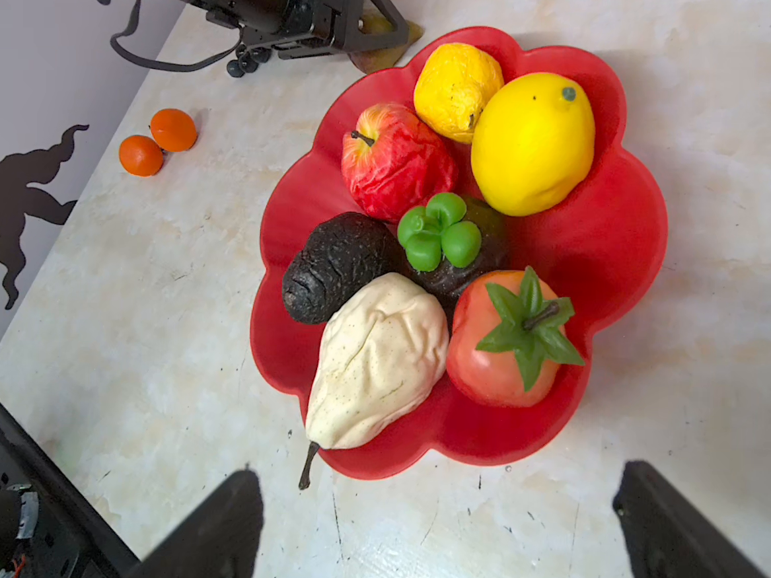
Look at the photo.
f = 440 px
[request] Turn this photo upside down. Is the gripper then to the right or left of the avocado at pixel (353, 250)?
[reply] left
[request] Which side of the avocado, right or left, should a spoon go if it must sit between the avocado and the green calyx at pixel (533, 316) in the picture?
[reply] right
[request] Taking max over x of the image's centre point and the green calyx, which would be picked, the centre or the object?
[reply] the object
